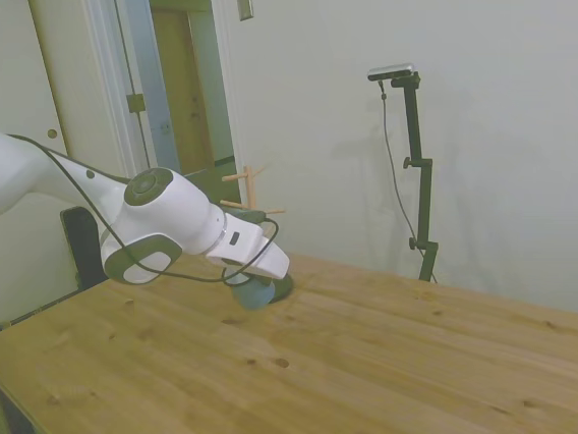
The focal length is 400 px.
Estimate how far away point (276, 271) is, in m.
0.622
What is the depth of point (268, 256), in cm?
61.0
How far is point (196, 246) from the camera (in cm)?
59.0
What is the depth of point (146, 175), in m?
0.546
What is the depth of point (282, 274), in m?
0.633
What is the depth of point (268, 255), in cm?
61.1
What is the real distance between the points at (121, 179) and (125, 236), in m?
0.132
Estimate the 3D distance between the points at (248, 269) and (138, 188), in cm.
23.8
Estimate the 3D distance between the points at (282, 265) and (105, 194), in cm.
29.5
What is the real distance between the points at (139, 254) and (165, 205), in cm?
7.7
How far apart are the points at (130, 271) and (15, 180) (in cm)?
18.8
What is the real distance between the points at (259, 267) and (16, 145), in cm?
35.5
